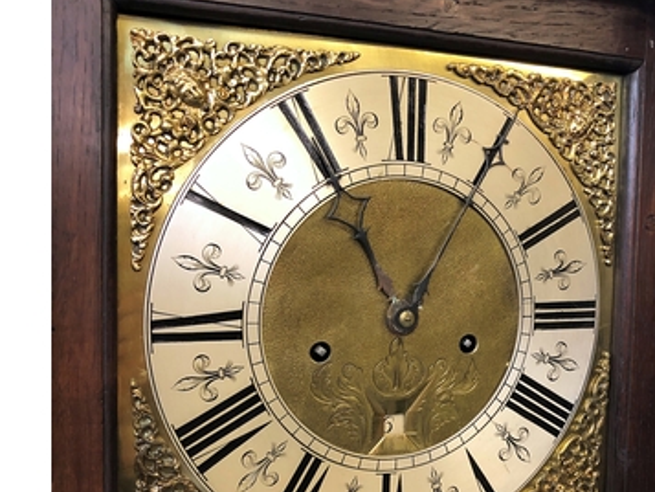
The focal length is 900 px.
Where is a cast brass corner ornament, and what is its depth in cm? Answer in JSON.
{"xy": [195, 105], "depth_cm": 46.0}
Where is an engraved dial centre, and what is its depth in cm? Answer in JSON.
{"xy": [360, 336], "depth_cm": 49.2}
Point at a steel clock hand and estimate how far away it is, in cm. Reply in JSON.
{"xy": [410, 307], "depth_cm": 49.7}
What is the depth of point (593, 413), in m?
0.548
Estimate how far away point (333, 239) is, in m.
0.483
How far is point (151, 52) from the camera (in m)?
0.450
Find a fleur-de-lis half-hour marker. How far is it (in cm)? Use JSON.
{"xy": [208, 268], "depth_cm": 46.3}
